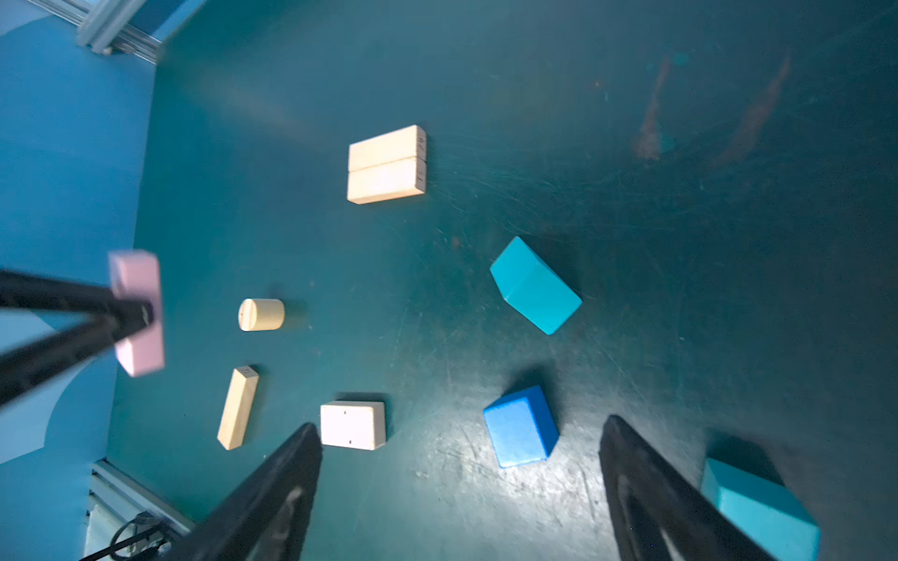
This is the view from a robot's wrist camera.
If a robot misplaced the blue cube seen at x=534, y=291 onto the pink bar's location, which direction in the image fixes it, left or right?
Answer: right
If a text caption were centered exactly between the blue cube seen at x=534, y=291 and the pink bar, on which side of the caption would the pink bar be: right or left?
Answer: left
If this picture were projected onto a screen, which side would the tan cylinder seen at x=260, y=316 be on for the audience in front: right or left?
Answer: left
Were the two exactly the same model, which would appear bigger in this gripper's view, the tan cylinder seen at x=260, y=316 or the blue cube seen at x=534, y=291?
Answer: the blue cube
